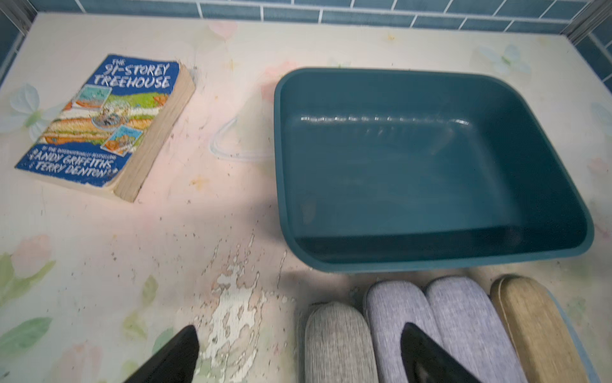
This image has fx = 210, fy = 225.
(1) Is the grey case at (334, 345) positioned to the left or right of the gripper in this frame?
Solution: Confirmed: right.
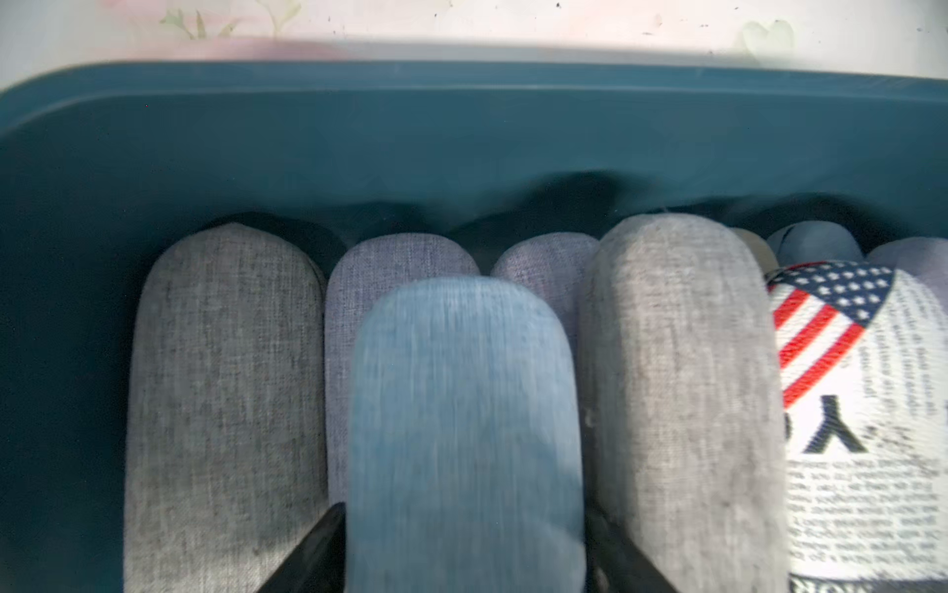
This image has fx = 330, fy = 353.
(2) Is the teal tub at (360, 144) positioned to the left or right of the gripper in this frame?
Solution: Confirmed: left.
